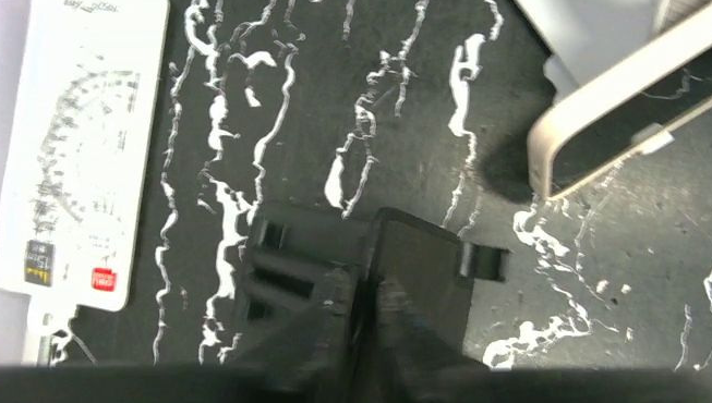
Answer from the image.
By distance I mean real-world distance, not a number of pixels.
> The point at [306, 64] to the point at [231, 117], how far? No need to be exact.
0.05m
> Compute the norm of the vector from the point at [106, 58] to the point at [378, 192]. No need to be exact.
0.17m
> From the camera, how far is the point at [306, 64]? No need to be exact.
0.25m
